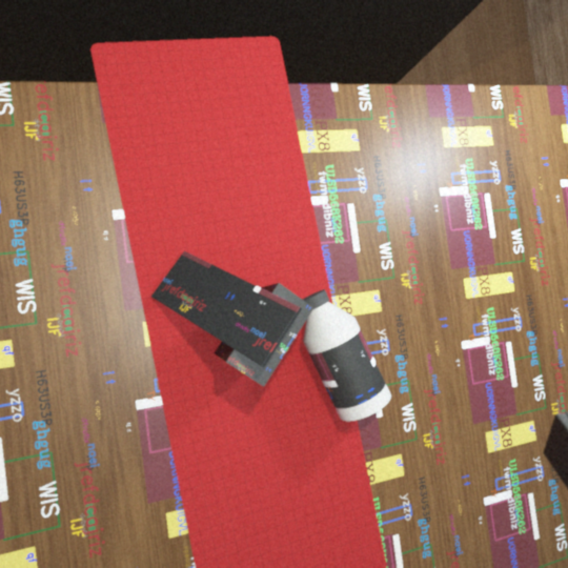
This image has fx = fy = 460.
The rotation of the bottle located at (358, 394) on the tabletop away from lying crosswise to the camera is 63°.
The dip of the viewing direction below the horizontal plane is 74°.
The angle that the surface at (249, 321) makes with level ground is 48°.
